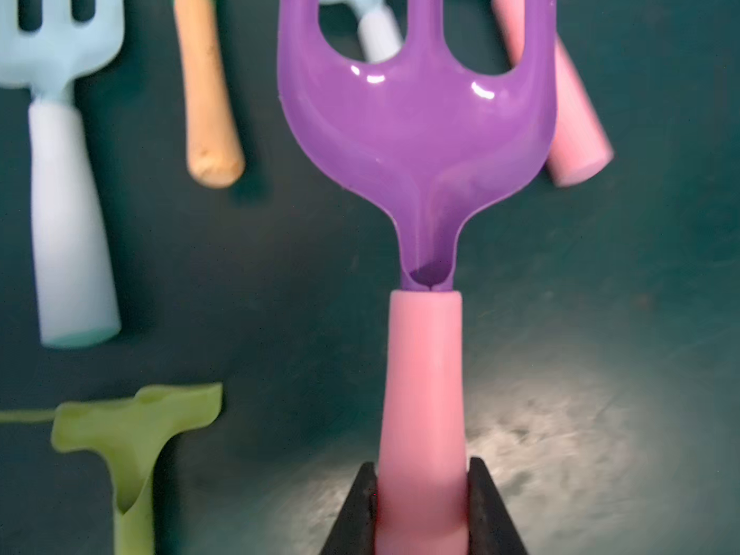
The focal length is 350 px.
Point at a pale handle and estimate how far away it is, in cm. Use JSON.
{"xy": [75, 292], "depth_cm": 15.2}
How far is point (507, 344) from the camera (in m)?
0.180
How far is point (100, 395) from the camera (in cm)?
16.5
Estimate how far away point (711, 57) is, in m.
0.208
